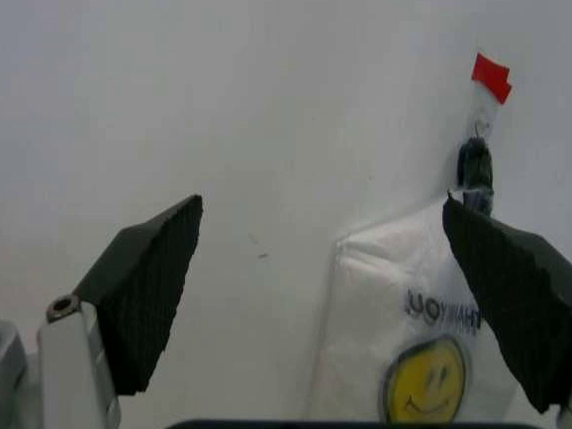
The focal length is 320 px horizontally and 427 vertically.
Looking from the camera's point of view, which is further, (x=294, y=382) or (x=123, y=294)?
(x=294, y=382)

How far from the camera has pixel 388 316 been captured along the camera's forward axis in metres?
0.375

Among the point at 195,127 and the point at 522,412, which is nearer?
the point at 195,127

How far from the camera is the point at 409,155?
1.298 feet

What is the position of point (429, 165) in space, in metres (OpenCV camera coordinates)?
(0.182, -0.046, 0.402)

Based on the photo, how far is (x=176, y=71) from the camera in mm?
336

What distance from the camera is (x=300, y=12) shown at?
0.346 m

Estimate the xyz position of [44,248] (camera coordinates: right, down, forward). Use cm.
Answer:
(-25.8, 2.7, 34.5)

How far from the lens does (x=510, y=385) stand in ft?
1.485

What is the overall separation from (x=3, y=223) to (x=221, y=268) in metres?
0.224

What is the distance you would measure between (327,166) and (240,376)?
0.225m

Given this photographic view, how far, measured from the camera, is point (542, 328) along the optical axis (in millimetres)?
78

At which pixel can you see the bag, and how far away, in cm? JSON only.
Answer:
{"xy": [415, 345], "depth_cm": 36.8}

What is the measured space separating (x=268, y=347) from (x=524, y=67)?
0.425m

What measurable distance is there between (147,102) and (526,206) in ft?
1.637

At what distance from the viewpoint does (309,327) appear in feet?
1.352

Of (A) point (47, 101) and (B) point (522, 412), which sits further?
(B) point (522, 412)

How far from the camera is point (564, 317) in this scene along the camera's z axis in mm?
72
